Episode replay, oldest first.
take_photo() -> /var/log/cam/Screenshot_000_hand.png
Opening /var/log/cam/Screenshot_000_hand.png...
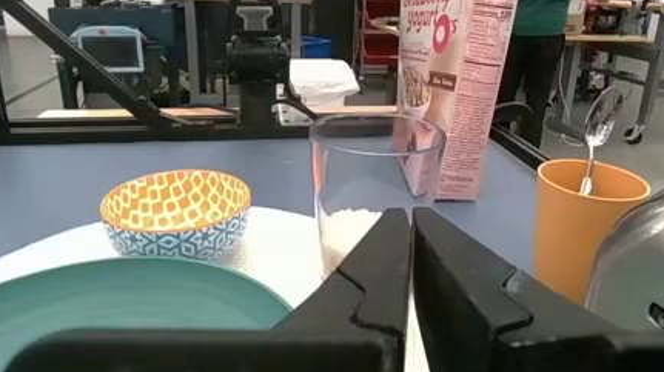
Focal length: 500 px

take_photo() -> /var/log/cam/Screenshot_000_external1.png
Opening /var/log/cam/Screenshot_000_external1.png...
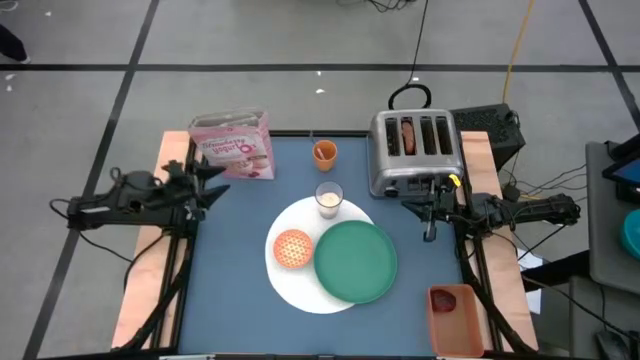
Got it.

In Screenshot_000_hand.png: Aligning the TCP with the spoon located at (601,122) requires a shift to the right.
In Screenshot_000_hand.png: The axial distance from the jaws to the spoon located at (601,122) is 11.0 inches.
